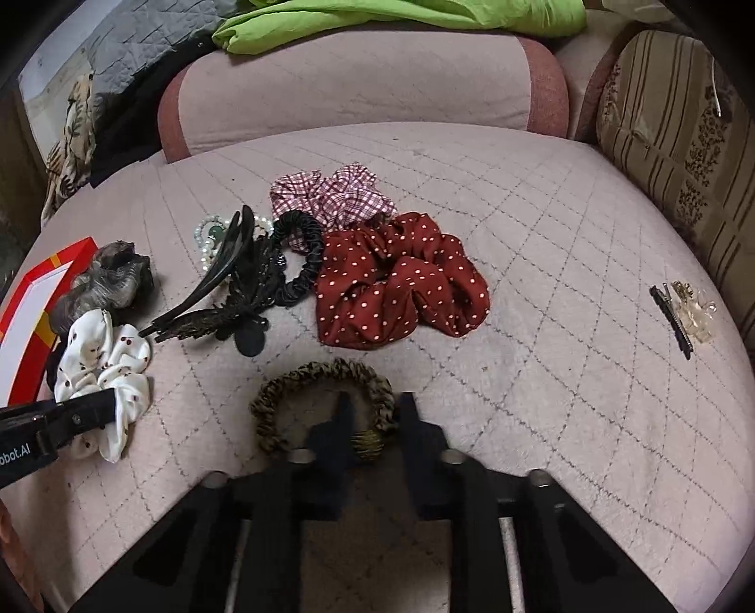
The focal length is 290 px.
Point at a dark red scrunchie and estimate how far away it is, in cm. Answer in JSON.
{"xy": [386, 277], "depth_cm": 14.6}
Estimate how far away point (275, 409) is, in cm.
13.0
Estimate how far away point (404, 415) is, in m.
0.105
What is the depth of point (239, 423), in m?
0.125
